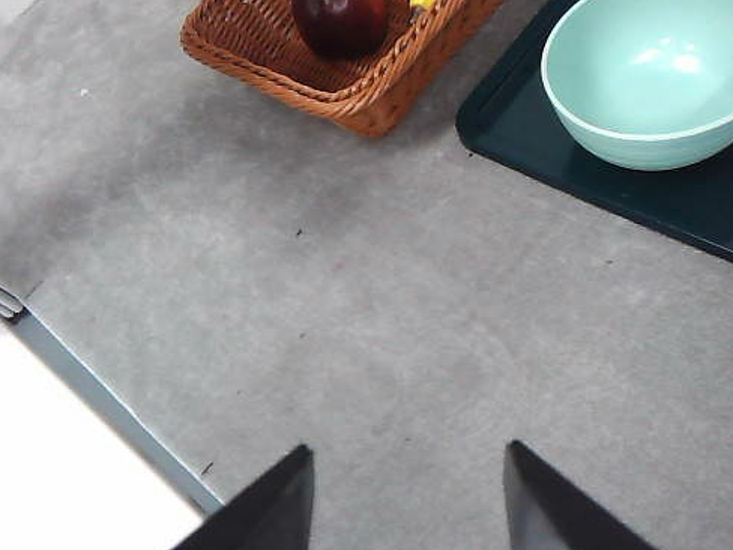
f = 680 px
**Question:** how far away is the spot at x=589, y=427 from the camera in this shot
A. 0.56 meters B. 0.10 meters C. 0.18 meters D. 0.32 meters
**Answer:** D

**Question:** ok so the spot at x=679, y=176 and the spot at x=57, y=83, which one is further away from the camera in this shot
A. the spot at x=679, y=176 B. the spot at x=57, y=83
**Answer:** B

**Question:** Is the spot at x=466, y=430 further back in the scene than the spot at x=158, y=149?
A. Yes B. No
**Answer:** B

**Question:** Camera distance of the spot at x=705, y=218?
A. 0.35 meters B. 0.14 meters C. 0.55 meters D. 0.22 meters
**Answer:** A

